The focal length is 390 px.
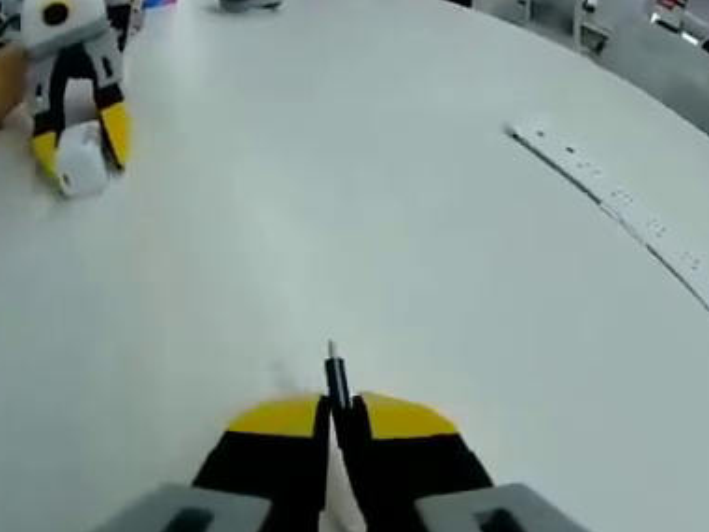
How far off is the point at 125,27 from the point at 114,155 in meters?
0.403

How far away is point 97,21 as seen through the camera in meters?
0.222

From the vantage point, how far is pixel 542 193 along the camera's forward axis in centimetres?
28.8

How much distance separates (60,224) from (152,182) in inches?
2.91

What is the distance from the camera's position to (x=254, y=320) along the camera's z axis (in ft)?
0.602

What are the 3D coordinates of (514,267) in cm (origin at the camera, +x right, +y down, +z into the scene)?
(9.7, 0.3, 22.6)

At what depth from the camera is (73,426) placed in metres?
0.129

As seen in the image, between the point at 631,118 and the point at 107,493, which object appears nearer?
the point at 107,493

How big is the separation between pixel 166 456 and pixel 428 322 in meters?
0.136

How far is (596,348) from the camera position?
0.189m

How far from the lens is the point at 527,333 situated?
0.194 m

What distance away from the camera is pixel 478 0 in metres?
2.302

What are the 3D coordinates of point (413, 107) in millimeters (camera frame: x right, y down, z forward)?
(60, -158, 369)

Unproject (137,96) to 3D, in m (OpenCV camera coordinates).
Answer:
(-0.233, -0.177, 0.345)

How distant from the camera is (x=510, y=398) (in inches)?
6.58

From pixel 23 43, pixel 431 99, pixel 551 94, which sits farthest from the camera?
pixel 551 94

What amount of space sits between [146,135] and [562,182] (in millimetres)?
365

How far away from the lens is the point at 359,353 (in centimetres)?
17.8

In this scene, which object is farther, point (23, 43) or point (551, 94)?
point (551, 94)

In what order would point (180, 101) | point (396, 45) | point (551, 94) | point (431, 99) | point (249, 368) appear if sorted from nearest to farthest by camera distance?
point (249, 368)
point (180, 101)
point (431, 99)
point (551, 94)
point (396, 45)

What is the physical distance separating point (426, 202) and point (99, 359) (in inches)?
8.60

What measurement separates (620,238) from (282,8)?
0.771 meters

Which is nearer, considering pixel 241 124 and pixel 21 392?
pixel 21 392
